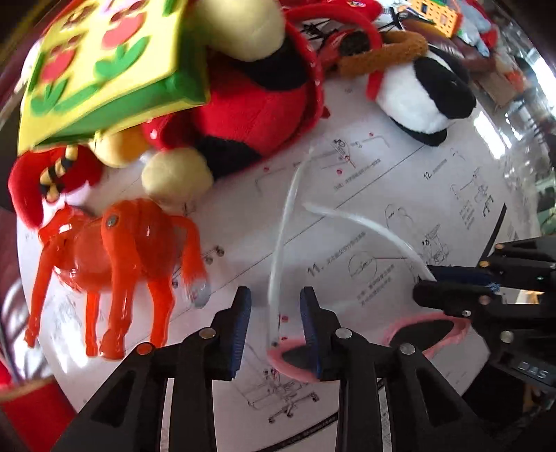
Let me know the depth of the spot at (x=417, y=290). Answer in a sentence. In this image, the depth of the spot at (x=417, y=290) is roughly 10.6 centimeters.
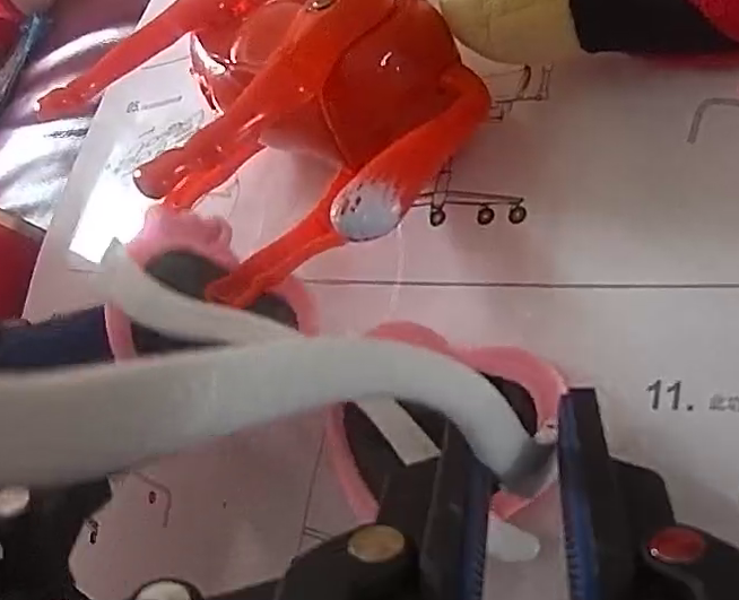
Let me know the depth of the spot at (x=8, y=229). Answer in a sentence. In this image, the depth of the spot at (x=8, y=229) is roughly 33.2 centimeters.
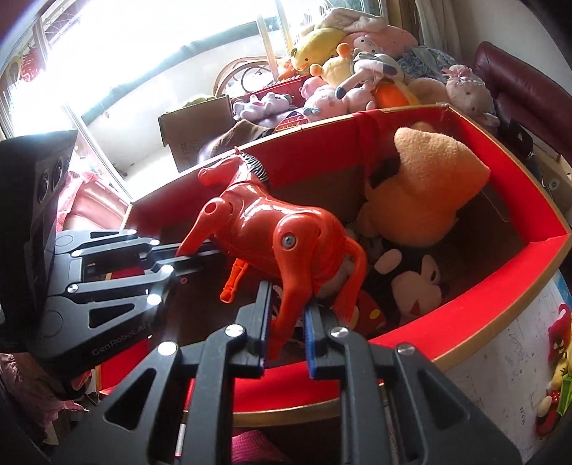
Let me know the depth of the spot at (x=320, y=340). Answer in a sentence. In this image, the depth of the spot at (x=320, y=340) is roughly 7.3 centimeters.
